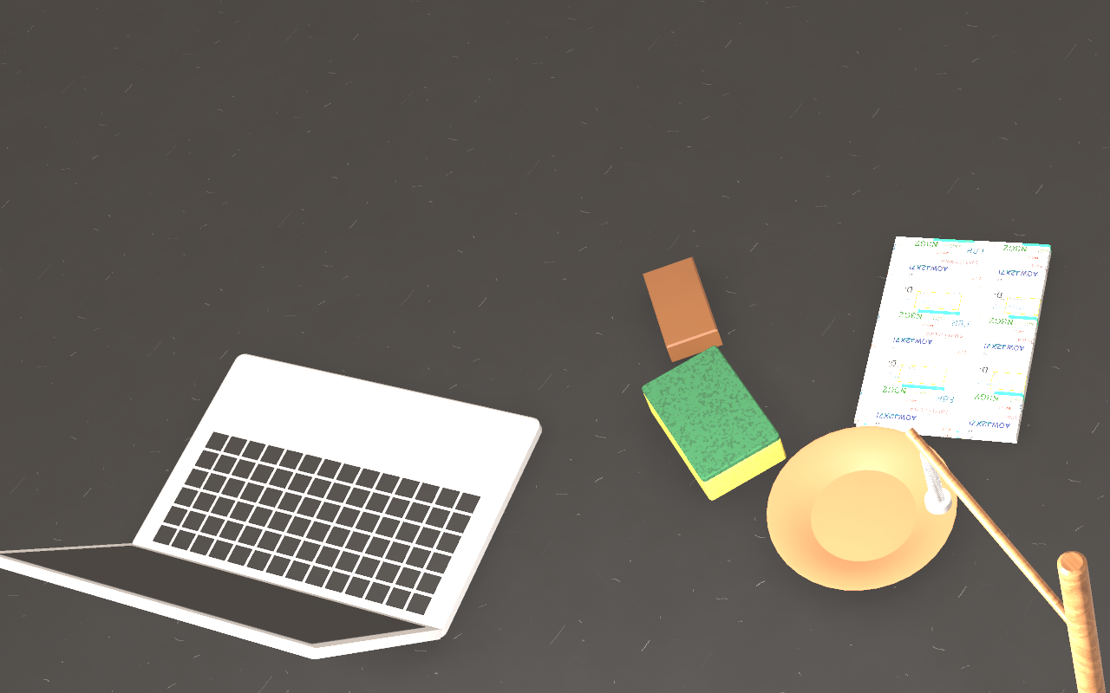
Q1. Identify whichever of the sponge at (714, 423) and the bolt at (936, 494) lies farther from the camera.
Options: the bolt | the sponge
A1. the sponge

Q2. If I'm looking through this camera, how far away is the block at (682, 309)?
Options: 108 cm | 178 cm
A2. 178 cm

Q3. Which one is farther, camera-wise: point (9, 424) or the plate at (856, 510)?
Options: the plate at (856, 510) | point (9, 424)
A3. point (9, 424)

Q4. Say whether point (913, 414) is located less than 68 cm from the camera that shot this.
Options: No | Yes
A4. No

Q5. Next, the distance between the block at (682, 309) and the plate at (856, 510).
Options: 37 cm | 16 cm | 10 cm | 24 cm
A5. 24 cm

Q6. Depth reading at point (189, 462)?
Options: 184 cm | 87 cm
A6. 184 cm

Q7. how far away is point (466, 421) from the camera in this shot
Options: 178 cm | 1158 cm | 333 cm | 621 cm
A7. 178 cm

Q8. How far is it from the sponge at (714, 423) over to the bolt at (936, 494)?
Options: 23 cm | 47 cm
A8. 47 cm

